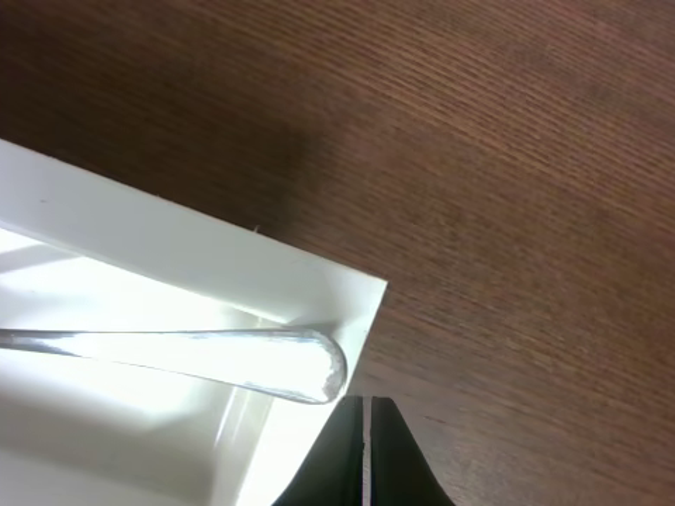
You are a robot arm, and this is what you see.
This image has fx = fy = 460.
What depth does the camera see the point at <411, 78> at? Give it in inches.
It's 6.6 in away.
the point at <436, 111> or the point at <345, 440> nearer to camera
The point at <345, 440> is closer.
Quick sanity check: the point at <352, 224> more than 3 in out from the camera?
Yes.
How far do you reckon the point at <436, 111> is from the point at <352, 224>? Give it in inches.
Estimated: 2.1 in.
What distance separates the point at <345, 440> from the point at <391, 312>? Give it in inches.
Roughly 4.0 in in a straight line.
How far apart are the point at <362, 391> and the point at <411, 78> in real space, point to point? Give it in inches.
Just about 4.7 in.
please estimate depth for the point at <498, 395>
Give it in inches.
Maybe 7.0 in.
